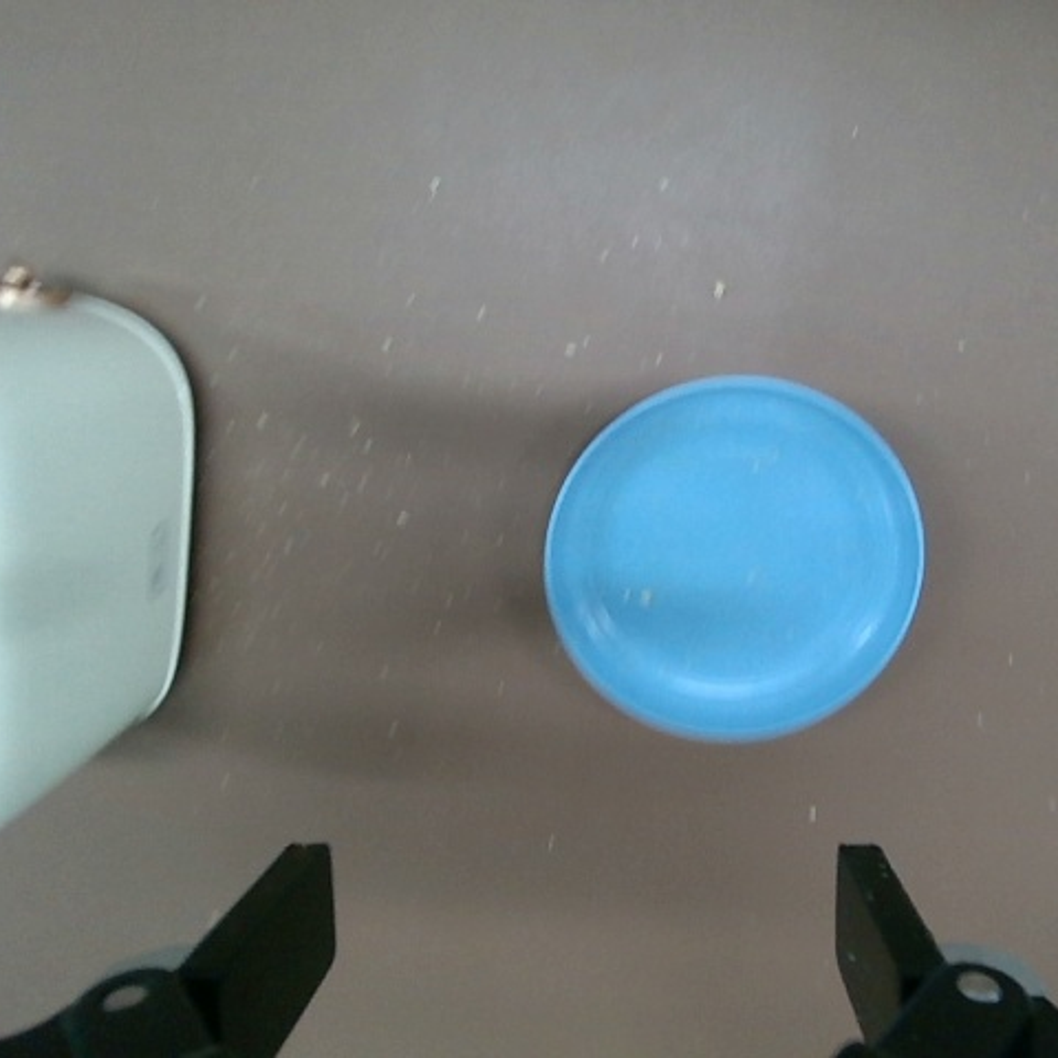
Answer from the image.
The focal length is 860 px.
the blue plate width: 20 cm
the blue plate camera distance: 46 cm
